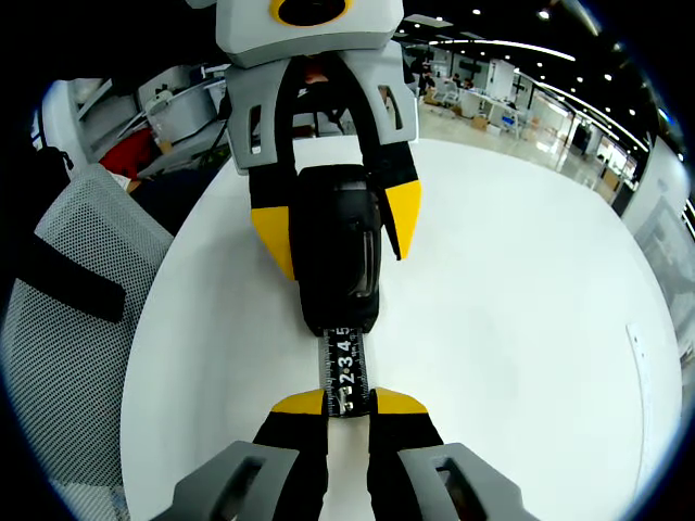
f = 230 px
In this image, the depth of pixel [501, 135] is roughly 285.8cm.
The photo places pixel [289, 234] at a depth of 12.4cm.
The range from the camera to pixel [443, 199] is 24.4cm.
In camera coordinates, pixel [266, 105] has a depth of 9.0cm.
